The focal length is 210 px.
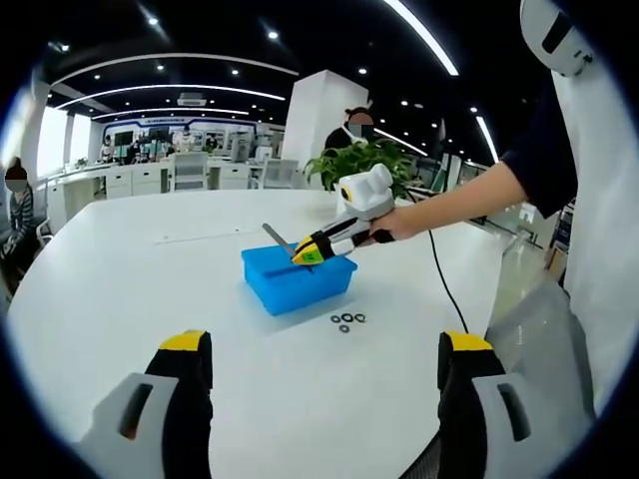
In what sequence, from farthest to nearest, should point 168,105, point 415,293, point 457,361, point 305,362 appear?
1. point 168,105
2. point 415,293
3. point 305,362
4. point 457,361

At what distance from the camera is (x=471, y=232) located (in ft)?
3.764

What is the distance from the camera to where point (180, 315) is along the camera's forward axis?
0.229 m

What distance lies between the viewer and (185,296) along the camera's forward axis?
26.6 centimetres

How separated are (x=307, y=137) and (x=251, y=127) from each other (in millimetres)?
3320

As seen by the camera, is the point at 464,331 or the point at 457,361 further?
the point at 464,331

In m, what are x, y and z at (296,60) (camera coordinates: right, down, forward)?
(-0.494, -3.182, 2.687)

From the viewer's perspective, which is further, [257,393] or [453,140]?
[453,140]

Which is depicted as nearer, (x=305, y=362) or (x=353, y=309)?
(x=305, y=362)

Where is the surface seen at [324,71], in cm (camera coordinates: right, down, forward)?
(1.7, -284.5, 270.7)

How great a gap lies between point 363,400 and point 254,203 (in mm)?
808

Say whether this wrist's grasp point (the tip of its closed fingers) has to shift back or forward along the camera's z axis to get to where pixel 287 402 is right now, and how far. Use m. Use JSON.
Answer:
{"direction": "forward", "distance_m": 0.046}

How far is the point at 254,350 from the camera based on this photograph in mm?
216

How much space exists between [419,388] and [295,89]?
4.489 m

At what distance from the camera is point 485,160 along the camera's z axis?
157.09 inches

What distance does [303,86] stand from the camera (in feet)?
10.345

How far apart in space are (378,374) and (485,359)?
183 millimetres

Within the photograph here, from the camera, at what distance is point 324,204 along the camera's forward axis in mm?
1037

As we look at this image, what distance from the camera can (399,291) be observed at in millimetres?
392

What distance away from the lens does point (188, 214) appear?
1.940 feet

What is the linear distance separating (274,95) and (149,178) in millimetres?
3852

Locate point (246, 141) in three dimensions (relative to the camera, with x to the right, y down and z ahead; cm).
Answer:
(-131.3, -167.7, 310.9)

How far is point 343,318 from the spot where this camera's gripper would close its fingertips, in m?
0.196

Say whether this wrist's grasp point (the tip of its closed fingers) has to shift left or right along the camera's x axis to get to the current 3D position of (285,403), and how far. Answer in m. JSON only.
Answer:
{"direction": "left", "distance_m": 0.042}

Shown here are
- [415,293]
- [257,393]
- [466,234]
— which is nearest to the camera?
[257,393]

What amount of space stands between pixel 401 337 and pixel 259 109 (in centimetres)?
647.3

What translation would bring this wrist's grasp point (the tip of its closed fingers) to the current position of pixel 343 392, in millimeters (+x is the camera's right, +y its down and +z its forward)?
(18, 104, 67)
